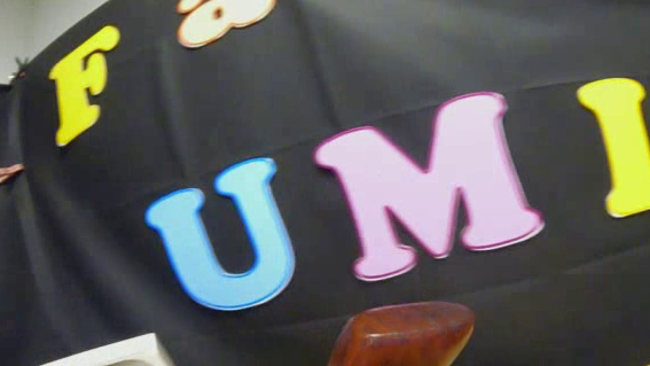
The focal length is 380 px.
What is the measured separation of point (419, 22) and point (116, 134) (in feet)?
2.282

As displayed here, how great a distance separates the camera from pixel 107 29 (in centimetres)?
76.3

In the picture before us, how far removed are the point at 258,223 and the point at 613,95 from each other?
78.5 cm

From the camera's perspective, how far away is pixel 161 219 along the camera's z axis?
722 millimetres

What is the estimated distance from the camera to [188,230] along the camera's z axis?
28.23 inches

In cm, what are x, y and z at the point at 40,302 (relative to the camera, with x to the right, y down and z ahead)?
(-76.9, 31.1, 70.5)

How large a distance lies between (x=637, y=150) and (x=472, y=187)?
1.267 ft

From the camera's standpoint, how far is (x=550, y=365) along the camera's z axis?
54.5 cm

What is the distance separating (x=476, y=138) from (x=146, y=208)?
0.679 metres

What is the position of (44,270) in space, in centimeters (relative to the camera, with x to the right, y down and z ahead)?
(-73.2, 21.2, 71.3)

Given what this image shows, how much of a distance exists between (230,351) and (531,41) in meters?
0.971

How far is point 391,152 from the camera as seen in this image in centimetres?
65.0

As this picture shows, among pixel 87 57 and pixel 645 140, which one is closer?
pixel 645 140

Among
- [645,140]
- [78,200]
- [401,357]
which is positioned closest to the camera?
[401,357]

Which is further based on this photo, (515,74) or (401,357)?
(515,74)

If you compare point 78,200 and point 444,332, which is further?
point 78,200

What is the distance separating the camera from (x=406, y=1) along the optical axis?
666 millimetres

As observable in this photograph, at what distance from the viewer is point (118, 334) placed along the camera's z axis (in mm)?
718

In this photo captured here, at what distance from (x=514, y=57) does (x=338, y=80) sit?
348 millimetres

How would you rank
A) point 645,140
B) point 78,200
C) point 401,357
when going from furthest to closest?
point 78,200
point 645,140
point 401,357

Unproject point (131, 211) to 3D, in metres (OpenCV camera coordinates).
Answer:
(-0.427, 0.056, 0.727)

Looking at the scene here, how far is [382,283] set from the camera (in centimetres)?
64.2

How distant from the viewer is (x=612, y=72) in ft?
1.838
